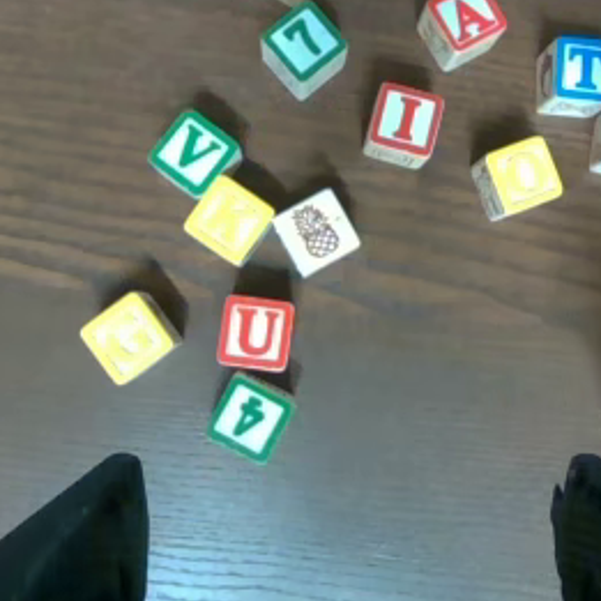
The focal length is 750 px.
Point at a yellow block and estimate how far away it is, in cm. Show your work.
Position in the image: (231, 217)
Endpoints: (200, 199), (258, 240)
Size in pixels = sqrt((258 - 200)^2 + (240 - 199)^2) = 71 px
True size ≈ 3.2 cm
Depth = focal length * true size / size in pixels = 750 * 3.2 / 71 = 33.8 cm
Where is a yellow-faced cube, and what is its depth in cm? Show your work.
Position in the image: (127, 335)
Endpoints: (98, 360), (160, 313)
Size in pixels = sqrt((160 - 98)^2 + (360 - 313)^2) = 78 px
True size ≈ 3.4 cm
Depth = focal length * true size / size in pixels = 750 * 3.4 / 78 = 32.7 cm
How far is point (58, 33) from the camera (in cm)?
36.6
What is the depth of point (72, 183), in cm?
35.9
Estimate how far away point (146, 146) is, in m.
0.364
